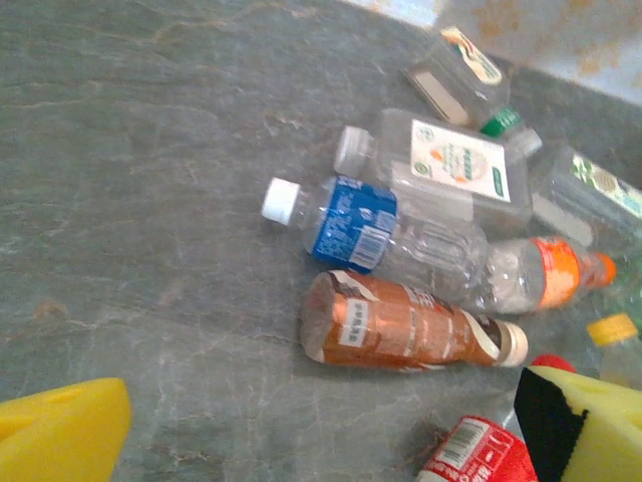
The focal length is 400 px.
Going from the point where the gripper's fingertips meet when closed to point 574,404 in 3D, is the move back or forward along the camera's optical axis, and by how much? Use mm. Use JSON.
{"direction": "back", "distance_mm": 24}

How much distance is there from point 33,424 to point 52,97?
334mm

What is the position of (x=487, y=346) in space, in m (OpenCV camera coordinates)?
(0.118, 0.073, 0.272)

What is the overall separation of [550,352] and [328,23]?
40.7cm

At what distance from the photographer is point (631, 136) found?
1.632 feet

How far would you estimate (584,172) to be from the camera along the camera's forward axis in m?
0.347

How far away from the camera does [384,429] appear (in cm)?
26.6

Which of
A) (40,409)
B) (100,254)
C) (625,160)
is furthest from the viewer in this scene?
(625,160)

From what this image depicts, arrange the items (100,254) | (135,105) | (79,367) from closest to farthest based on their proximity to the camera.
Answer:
(79,367) < (100,254) < (135,105)

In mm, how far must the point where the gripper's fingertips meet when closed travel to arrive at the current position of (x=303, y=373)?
185

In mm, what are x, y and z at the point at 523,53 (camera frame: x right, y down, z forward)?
(267, -243, 504)

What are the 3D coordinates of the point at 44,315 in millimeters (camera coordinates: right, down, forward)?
(-172, 47, 247)

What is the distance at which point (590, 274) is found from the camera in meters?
0.312

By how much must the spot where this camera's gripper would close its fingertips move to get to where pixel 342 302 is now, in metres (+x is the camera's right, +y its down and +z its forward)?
(0.014, 0.000, 0.135)

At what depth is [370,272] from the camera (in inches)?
11.16

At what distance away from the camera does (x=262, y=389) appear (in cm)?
25.9

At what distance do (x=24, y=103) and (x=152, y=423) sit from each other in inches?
10.53

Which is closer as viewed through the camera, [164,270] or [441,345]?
[441,345]

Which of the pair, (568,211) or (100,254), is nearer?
(100,254)

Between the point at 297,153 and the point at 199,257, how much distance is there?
0.132 meters

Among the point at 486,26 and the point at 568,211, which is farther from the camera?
the point at 486,26

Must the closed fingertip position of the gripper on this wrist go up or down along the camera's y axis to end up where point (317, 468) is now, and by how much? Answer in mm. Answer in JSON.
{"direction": "down", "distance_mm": 107}

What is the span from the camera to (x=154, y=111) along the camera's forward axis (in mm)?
337

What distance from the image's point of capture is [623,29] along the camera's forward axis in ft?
1.520

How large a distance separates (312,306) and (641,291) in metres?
0.278

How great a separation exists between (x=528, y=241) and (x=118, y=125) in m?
0.338

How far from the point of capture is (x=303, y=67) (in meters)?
0.406
